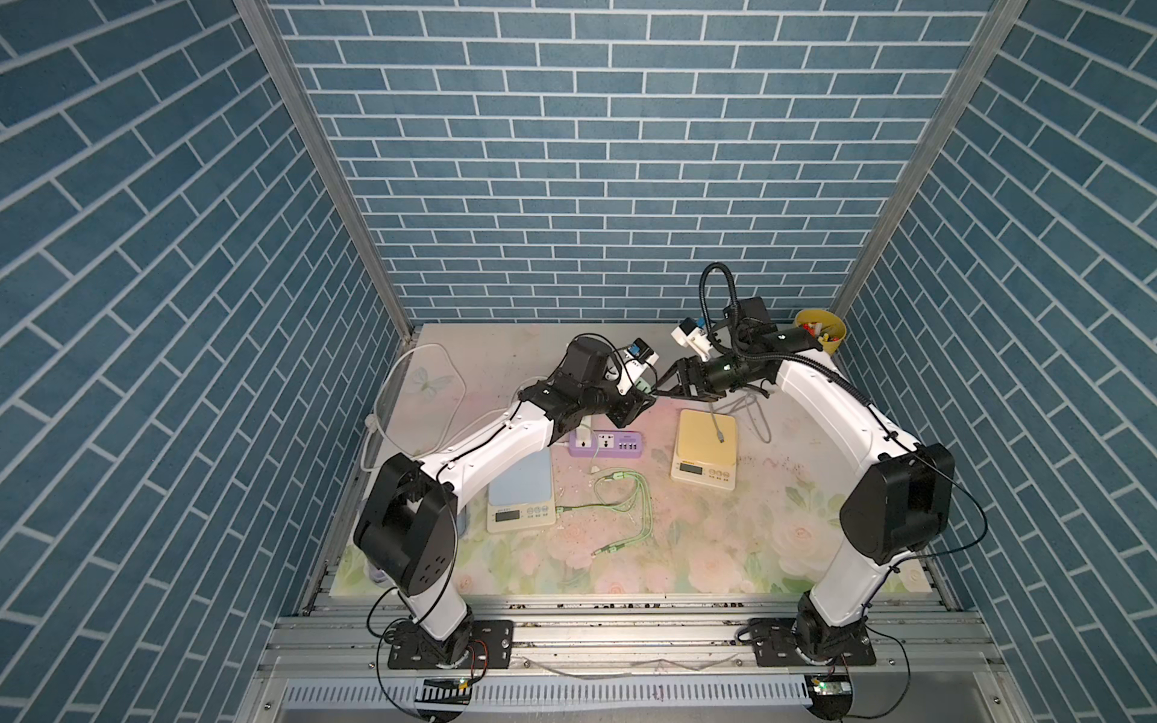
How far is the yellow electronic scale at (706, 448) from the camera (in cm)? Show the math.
Real span ≈ 13.2 cm
Edges: (676, 444), (737, 452)
Span in pixels = √((737 - 676)² + (452 - 444)²) = 62 px
Focal length ≈ 440 px
Depth = focal length × real span / span in pixels = 440 × 13.2 / 62 = 93.7 cm
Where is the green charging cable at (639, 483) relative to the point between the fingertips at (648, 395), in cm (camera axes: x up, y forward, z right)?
-19.1, 9.6, -0.8
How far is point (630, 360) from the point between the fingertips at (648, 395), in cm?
13.4
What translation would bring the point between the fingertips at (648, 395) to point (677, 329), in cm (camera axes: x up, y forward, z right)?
12.2, -3.8, 4.8
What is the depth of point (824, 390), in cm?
55.6
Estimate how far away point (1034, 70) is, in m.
0.687
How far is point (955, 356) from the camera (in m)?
0.834
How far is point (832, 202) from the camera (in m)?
0.984
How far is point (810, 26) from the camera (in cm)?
73.6
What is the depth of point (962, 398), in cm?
81.7
